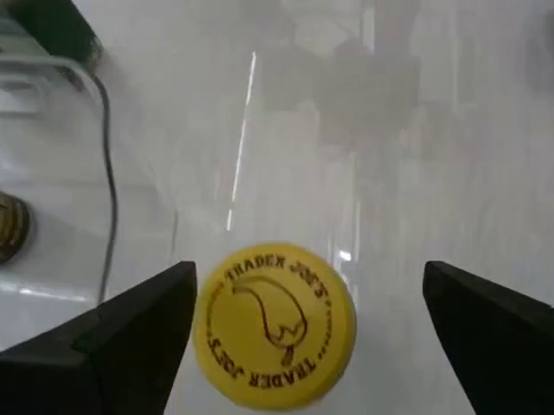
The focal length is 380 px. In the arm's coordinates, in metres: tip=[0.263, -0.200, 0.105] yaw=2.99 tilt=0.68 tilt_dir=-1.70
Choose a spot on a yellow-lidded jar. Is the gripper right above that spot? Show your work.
Yellow-lidded jar: at (277, 326)
Where the gripper would land: (312, 277)
Offset right in the image ≈ -0.011 m
Offset up in the image ≈ -0.014 m
Image right, in the arm's axes = (cos(yaw), sin(yaw)) = (cos(2.99), sin(2.99)) = (-0.989, 0.151)
Image up, in the arm's axes = (-sin(yaw), cos(yaw)) = (-0.151, -0.989)
Move = offset right × image right + offset up × image up = -0.011 × (-0.989, 0.151) + (-0.014) × (-0.151, -0.989) = (0.013, 0.012) m
New position = tip + move = (0.263, -0.200) + (0.013, 0.012) = (0.276, -0.188) m
Distance to move = √(0.013² + 0.012²) = 0.018 m
Lined up (within 0.02 m)? 0.018 < 0.02, so yes
